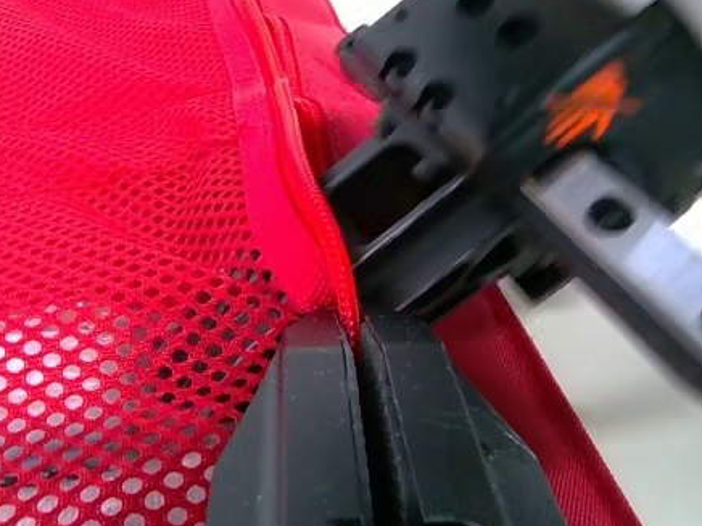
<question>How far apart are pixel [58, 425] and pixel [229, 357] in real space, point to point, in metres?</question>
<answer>0.031 m</answer>
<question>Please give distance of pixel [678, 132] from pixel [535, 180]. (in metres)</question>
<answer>0.021 m</answer>
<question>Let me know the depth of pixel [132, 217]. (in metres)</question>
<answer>0.136 m</answer>
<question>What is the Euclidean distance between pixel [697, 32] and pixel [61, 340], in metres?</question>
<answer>0.110 m</answer>
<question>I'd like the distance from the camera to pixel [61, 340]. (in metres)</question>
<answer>0.111 m</answer>
